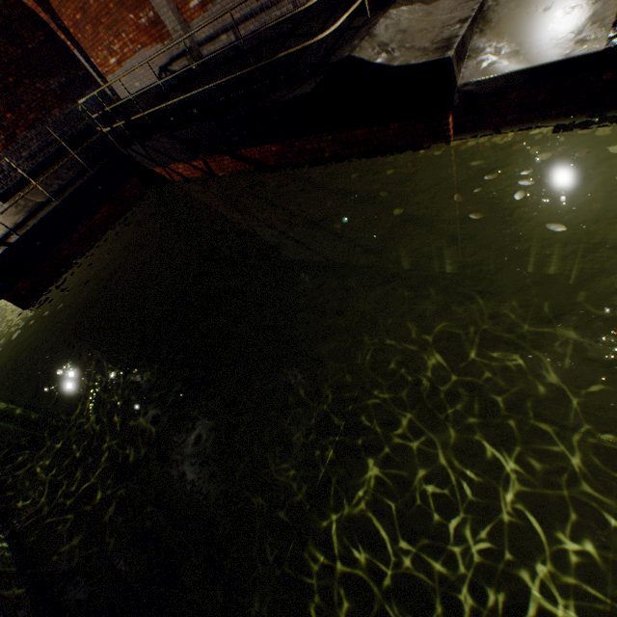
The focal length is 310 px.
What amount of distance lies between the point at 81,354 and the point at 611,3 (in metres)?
16.0

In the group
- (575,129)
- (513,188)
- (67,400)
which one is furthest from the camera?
(67,400)

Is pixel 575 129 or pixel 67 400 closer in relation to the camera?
pixel 575 129

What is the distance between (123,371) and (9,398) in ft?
11.2

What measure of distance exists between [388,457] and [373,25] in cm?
753

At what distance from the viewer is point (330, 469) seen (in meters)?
6.44

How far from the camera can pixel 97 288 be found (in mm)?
9117

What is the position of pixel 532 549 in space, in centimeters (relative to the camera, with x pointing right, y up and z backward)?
(344, -371, -473)

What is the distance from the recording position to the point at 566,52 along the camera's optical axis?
139 inches

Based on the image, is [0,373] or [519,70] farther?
[0,373]

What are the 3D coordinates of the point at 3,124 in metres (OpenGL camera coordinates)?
(-8.51, 5.12, -8.60)

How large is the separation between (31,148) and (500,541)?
14.7 metres

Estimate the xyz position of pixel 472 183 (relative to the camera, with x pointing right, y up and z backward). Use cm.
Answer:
(280, 212, -525)

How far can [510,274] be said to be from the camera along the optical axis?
250 inches

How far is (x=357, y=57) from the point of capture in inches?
167

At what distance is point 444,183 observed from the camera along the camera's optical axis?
5.27m

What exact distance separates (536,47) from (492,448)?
605cm

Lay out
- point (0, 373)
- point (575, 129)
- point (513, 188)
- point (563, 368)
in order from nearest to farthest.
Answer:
point (575, 129)
point (513, 188)
point (563, 368)
point (0, 373)

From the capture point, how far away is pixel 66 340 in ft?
43.4

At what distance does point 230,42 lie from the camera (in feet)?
23.9

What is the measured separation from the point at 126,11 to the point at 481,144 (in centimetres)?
939

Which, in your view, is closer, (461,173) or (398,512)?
(461,173)

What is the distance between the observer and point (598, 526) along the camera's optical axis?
14.9 ft
